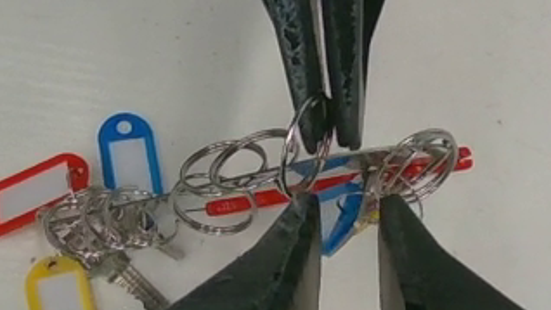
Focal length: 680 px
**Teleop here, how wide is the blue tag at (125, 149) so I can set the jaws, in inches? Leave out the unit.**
0.9

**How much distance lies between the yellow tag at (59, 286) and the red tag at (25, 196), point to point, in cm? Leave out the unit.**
3.7

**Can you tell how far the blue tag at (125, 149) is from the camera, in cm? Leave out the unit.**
28.0

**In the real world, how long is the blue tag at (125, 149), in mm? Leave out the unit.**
32

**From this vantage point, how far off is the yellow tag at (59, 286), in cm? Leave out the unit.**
25.8

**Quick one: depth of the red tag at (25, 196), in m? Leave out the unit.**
0.260

